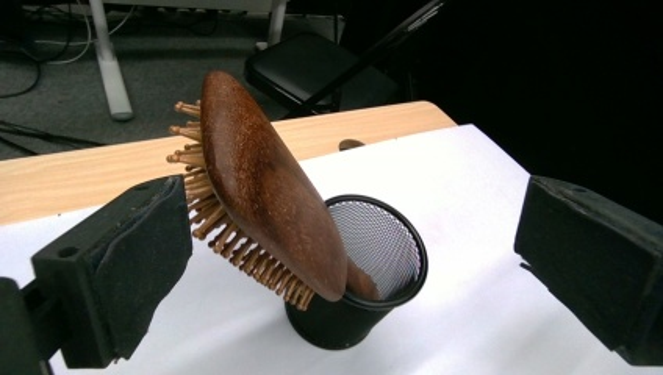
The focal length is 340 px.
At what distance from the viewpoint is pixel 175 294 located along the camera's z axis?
0.27m

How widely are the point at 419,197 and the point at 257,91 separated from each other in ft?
4.38

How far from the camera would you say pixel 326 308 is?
0.23 metres

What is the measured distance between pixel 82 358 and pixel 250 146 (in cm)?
7.6

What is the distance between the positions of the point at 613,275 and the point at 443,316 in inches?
11.24

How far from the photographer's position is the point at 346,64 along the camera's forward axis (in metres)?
1.08

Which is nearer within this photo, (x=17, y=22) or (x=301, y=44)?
(x=301, y=44)

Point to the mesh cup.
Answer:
(368,274)

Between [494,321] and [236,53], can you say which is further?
[236,53]

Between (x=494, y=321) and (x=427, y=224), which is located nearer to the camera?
(x=494, y=321)

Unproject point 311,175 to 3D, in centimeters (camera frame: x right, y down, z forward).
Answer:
(-2.3, -1.4, 40.5)

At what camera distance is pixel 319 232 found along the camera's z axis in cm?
16.2

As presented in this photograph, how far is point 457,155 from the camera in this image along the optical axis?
521mm

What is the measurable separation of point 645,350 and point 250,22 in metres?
2.32

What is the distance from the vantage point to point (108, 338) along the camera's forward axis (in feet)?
0.20

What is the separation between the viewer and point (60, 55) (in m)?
1.38

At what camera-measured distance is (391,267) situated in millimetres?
281

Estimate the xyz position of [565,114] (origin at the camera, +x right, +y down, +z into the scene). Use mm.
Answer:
(740, -230, 1066)
